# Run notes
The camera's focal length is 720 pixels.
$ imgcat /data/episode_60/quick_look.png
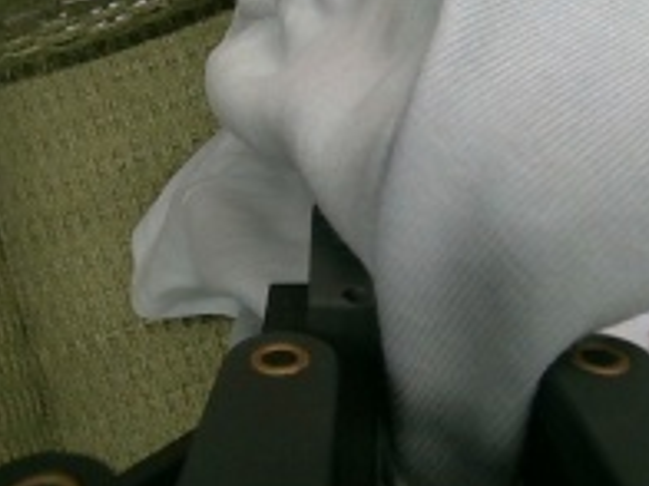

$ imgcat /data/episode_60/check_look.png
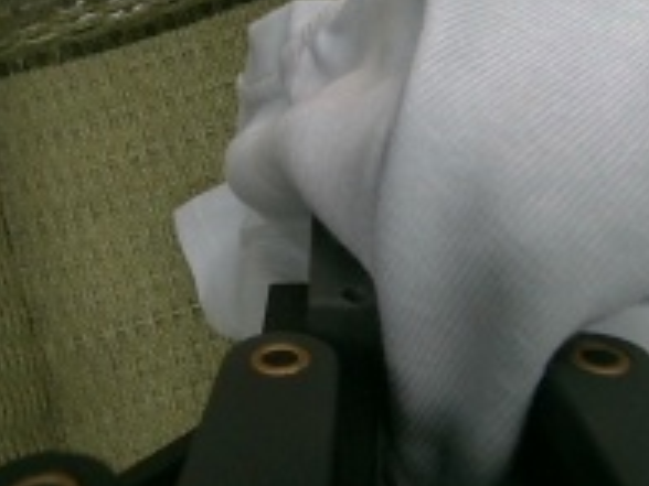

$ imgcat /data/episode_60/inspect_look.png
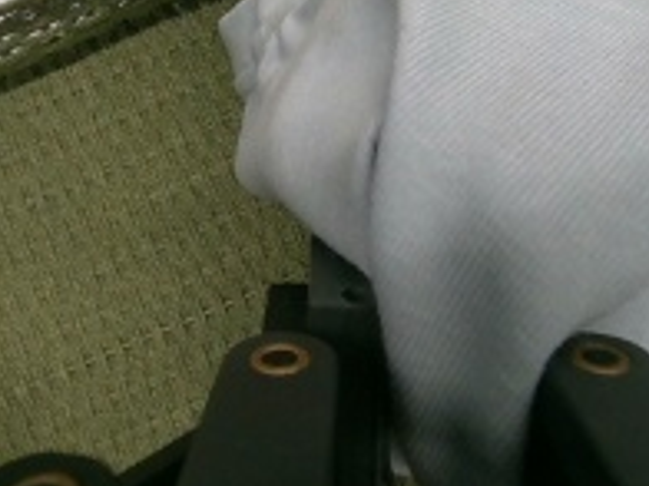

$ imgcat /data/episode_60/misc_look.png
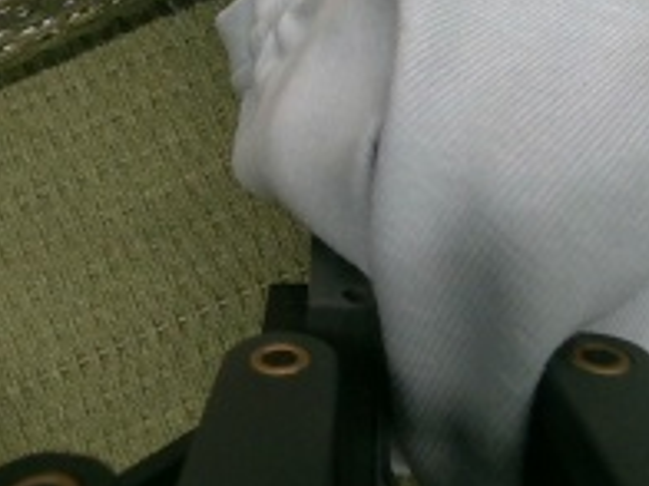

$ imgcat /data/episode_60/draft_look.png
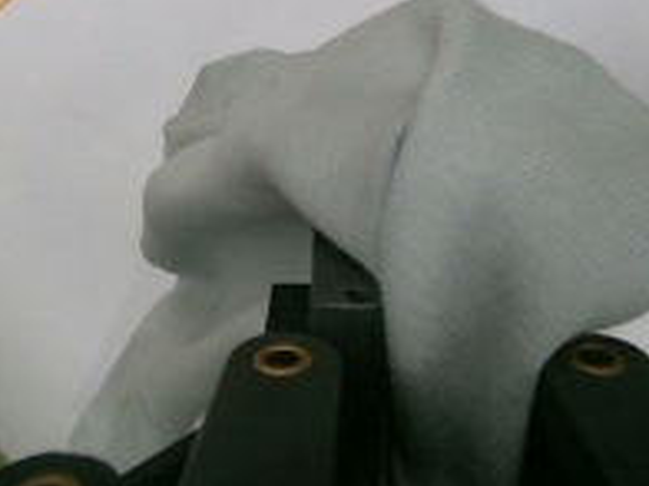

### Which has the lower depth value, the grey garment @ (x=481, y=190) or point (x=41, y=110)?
the grey garment @ (x=481, y=190)

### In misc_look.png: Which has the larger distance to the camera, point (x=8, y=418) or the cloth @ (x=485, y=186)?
point (x=8, y=418)

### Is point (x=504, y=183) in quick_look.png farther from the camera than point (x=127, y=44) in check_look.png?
nope

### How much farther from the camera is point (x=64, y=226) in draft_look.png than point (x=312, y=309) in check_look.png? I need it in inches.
14.5 inches

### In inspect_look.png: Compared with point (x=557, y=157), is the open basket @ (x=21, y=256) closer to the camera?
nope

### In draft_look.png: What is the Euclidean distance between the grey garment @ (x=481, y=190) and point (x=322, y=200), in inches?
0.9 inches

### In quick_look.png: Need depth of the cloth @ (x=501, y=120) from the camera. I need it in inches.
2.9 inches

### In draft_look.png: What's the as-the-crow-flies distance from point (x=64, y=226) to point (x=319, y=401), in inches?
16.5 inches

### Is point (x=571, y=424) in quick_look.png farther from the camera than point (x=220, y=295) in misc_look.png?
nope

